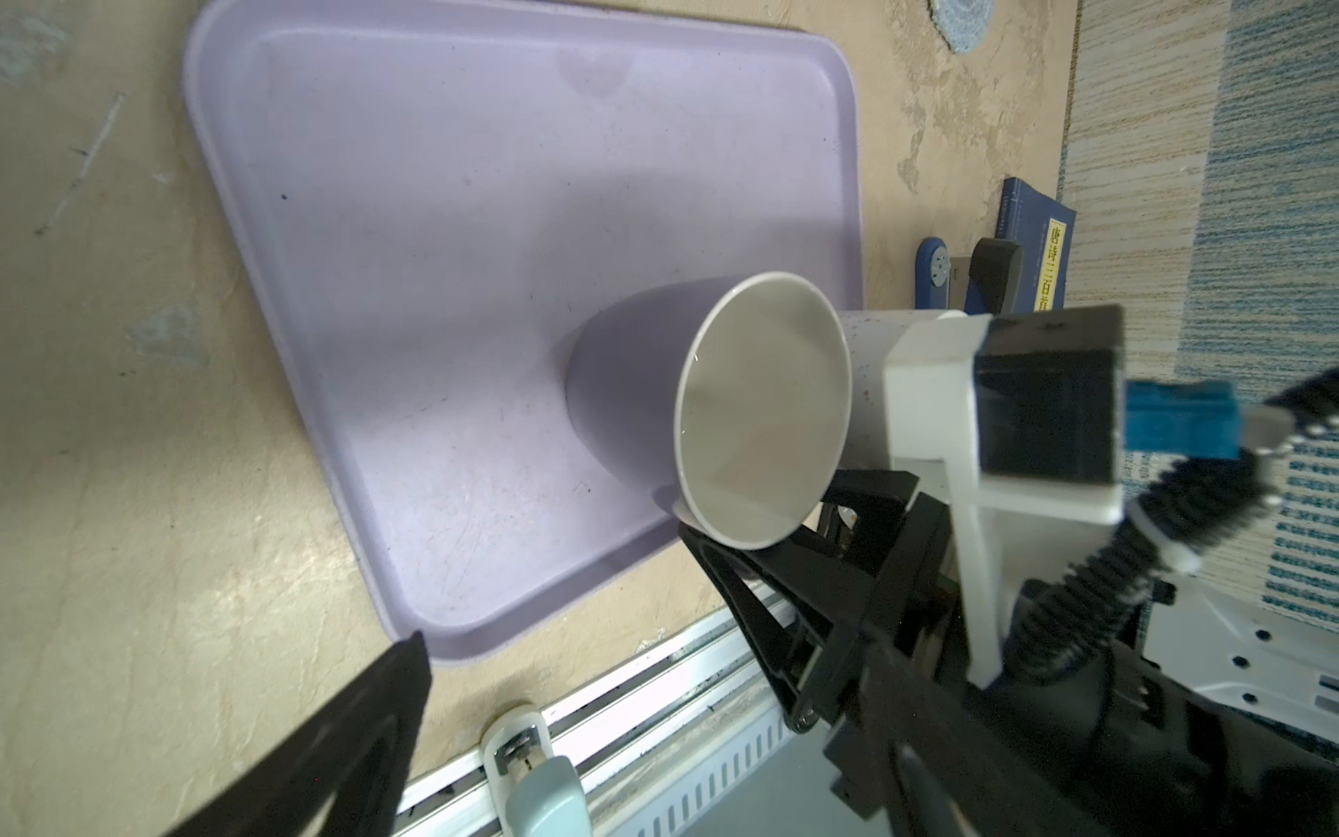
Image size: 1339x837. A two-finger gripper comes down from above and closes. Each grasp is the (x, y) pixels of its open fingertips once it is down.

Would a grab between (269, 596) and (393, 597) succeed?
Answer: No

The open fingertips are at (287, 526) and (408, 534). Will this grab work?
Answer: Yes

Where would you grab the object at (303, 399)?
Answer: [[252, 407], [346, 382]]

